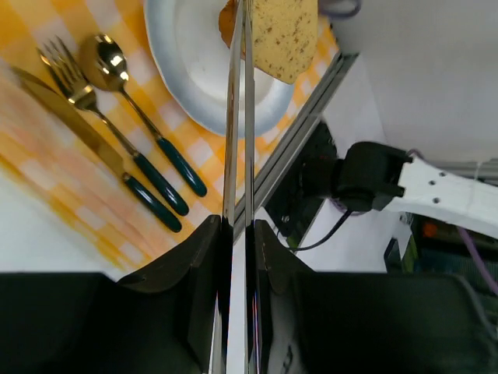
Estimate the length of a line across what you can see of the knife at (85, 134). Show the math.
Physical span ≈ 18.9 cm
Edge pixels: (17, 68), (180, 226)
Span in pixels = √((180 - 17)² + (226 - 68)²) = 227 px
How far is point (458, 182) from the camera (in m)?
0.36
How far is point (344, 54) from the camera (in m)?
0.59
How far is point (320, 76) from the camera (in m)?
0.47
